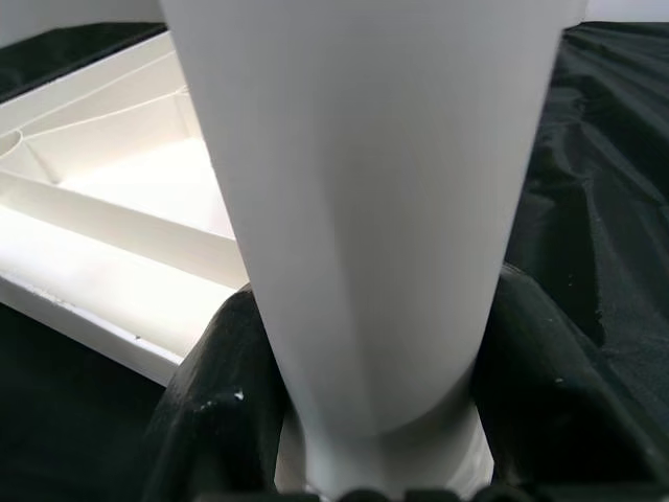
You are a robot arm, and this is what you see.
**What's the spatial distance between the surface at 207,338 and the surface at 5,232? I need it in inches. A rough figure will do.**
Looks like 9 in.

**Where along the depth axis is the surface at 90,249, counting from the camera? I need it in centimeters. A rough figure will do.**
Looks like 21 cm.

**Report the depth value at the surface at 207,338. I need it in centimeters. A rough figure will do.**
6 cm, roughly.

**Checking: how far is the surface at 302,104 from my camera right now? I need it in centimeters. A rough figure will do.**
That's 5 cm.

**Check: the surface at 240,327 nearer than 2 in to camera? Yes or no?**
No

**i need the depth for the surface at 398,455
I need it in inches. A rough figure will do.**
Maybe 3 in.

